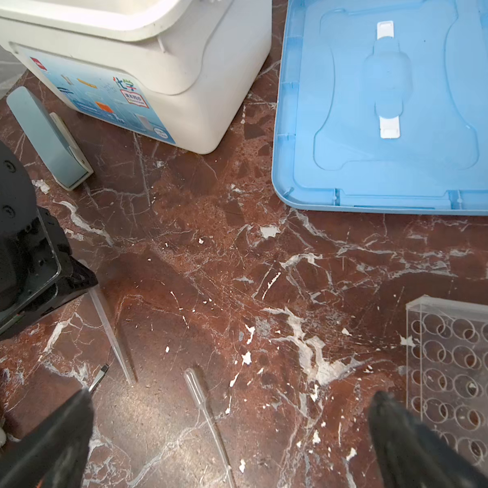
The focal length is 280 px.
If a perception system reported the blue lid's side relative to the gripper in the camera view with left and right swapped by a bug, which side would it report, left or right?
left
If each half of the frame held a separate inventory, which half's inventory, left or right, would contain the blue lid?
right
